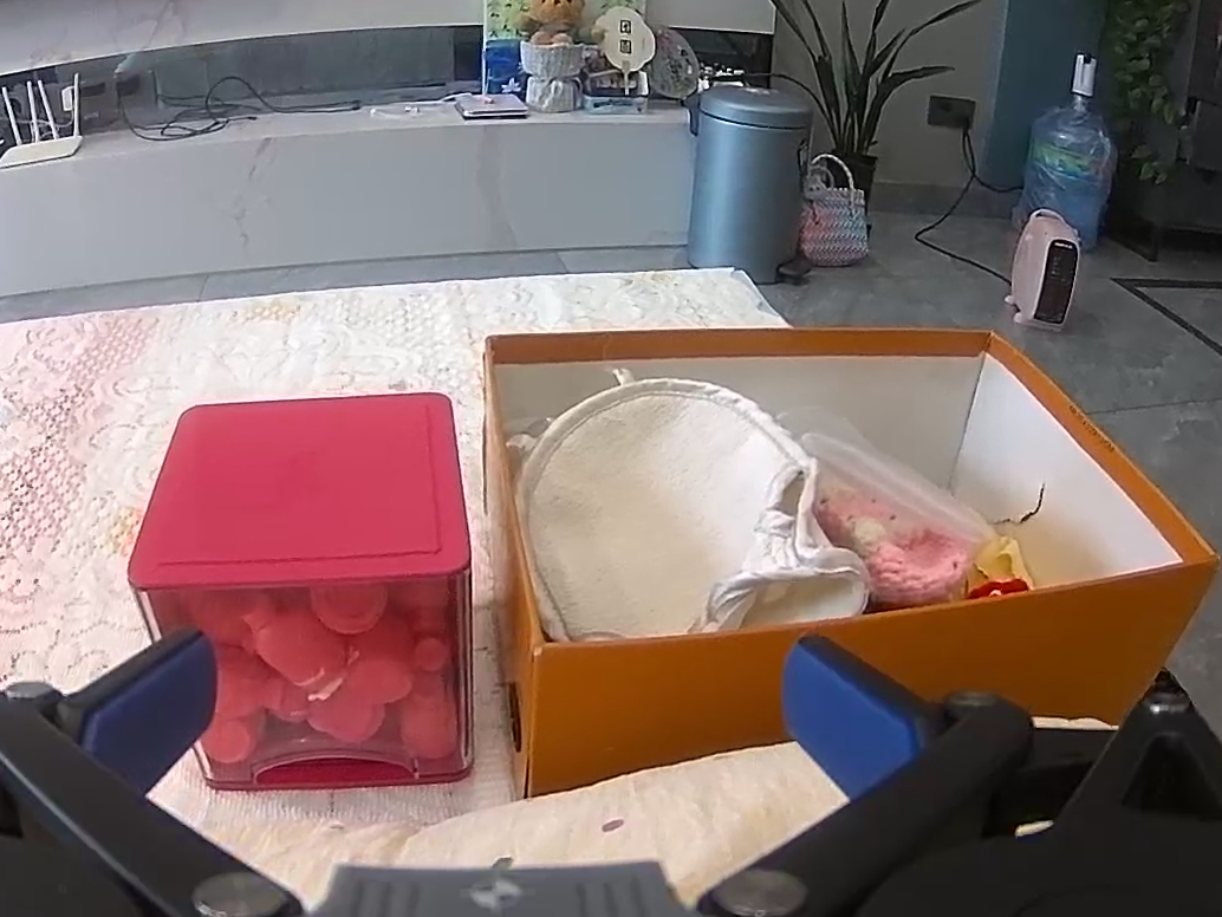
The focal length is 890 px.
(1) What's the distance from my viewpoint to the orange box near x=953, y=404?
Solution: 47.1 centimetres.
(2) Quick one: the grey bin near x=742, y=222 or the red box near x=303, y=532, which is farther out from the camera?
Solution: The grey bin.
